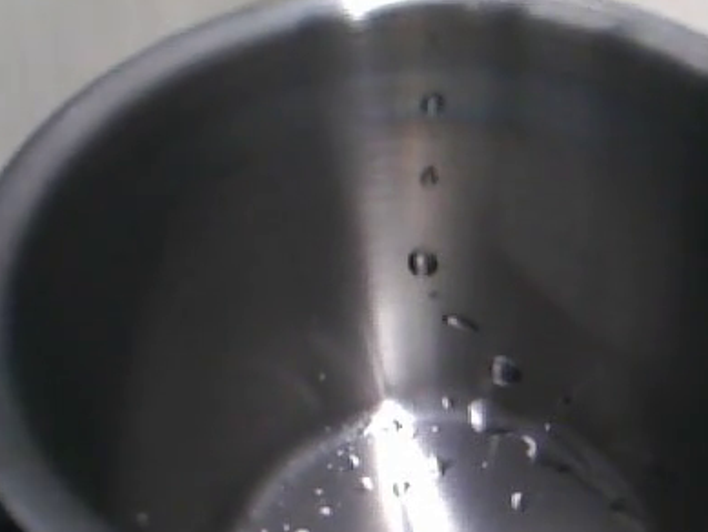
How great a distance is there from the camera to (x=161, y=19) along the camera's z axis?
250 millimetres

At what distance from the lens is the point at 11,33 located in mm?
250

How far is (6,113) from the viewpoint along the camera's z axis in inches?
8.89

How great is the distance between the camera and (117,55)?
0.785ft

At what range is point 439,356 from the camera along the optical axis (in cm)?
12.9

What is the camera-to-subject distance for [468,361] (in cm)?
12.8

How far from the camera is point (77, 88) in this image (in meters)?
0.231

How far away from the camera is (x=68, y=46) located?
0.244m

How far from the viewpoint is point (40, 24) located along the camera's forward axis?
25.3cm
